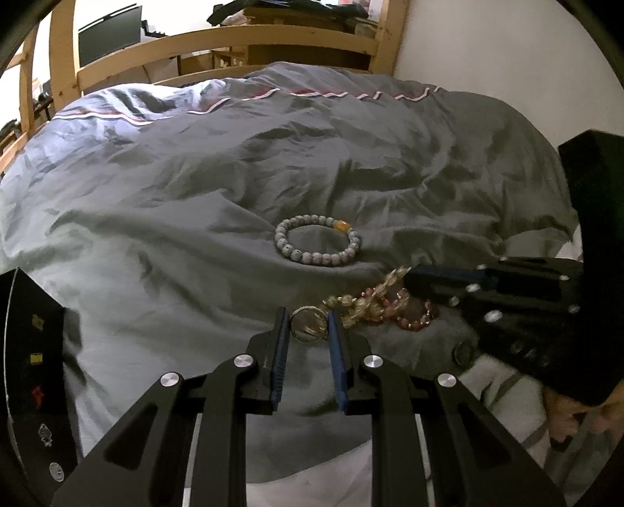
Depth-wise, the surface at 180,206 or the surface at 470,279: which comes first?
A) the surface at 180,206
B) the surface at 470,279
B

depth check: the surface at 305,420 beyond the surface at 412,344?
A) No
B) Yes
A

the depth at the surface at 430,128?
A) 66.0 cm
B) 35.8 cm
C) 19.4 cm
D) 10.5 cm
B

I'd like the distance from the camera to the surface at 124,312.
A) 12.9 cm
B) 21.2 cm
A

